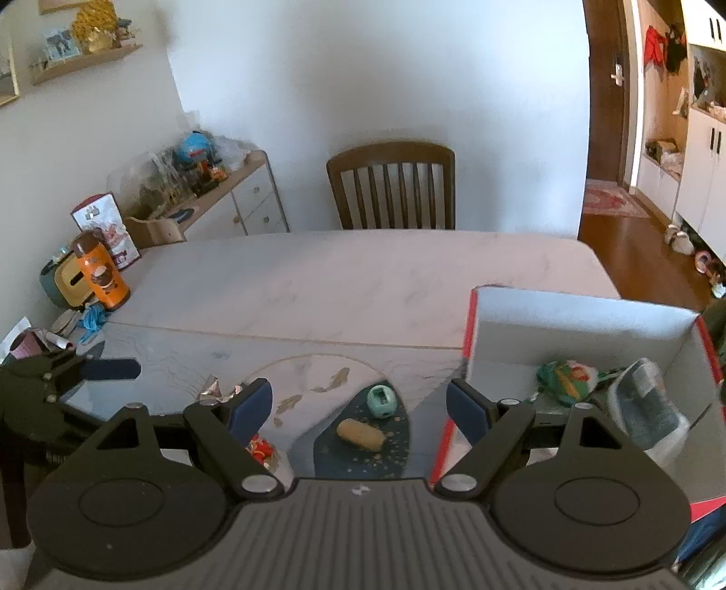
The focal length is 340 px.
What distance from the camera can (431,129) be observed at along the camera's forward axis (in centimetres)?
106.0

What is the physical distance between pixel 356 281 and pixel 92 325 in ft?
1.939

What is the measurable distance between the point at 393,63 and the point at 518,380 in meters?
1.063

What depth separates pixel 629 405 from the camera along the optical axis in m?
0.238

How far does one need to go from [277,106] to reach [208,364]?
3.453 ft

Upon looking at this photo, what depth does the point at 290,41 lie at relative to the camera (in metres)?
0.913

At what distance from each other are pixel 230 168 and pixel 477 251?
1.011 m

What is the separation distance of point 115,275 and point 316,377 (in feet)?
1.837

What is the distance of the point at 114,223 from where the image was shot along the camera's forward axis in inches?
28.03

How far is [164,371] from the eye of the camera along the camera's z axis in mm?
463

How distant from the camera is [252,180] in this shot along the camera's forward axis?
1165 millimetres

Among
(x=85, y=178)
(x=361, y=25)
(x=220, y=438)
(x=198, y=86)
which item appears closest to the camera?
(x=220, y=438)

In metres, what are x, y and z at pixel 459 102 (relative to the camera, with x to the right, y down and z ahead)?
(0.330, -0.686, 0.972)

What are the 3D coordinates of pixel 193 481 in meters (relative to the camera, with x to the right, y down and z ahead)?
(-0.032, 0.034, 0.052)

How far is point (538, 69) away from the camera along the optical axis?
2.675 ft

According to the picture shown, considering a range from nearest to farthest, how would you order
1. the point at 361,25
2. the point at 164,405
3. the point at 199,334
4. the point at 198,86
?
the point at 164,405
the point at 199,334
the point at 361,25
the point at 198,86

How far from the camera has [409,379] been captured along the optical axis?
38.8 centimetres

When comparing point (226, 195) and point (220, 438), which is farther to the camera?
point (226, 195)

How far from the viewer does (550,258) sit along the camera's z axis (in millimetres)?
508

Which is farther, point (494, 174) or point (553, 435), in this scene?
point (494, 174)

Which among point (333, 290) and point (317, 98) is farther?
point (317, 98)

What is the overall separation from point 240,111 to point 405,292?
1113 millimetres

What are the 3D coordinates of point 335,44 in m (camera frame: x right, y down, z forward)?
(-0.093, -0.886, 0.905)
